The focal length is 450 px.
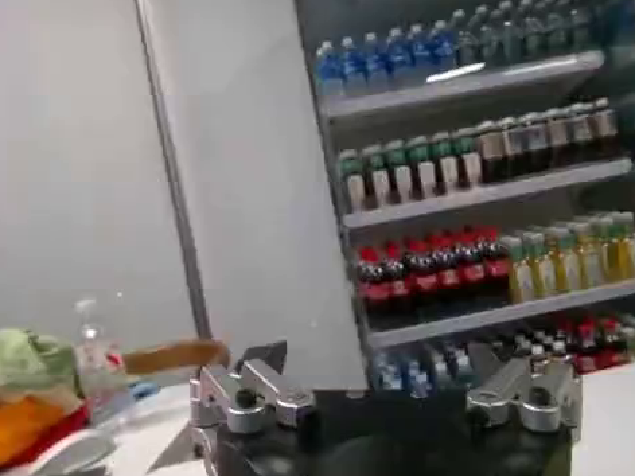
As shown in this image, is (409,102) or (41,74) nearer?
(409,102)

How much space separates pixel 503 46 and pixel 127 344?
5.993ft

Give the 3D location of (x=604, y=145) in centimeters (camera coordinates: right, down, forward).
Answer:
(90.1, -28.9, 131.8)

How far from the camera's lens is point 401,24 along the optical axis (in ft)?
5.21

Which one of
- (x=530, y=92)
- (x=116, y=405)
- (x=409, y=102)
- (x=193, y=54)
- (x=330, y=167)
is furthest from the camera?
(x=193, y=54)

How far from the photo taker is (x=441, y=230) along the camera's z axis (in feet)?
5.33

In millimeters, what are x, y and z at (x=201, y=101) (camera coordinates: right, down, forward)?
(-486, -576, 1915)

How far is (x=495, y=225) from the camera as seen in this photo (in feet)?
5.37

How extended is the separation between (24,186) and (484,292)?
1.89 metres

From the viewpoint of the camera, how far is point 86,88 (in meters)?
1.95

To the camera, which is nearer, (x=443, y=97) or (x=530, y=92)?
(x=443, y=97)

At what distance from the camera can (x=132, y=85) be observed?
6.343 feet

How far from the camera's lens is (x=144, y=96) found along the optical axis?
6.327 ft

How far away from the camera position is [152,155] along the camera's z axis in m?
1.92

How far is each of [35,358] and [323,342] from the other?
1206 millimetres

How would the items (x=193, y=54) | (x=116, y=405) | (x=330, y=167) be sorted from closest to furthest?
(x=116, y=405) < (x=330, y=167) < (x=193, y=54)

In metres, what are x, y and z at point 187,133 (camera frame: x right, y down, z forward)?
(-0.542, -0.439, 1.918)

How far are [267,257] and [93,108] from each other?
96.6 cm

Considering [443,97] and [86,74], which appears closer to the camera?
[443,97]

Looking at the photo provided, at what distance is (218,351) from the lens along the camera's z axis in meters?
1.50

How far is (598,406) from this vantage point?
0.47m

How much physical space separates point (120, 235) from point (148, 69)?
27.92 inches

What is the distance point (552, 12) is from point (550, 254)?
0.76 meters
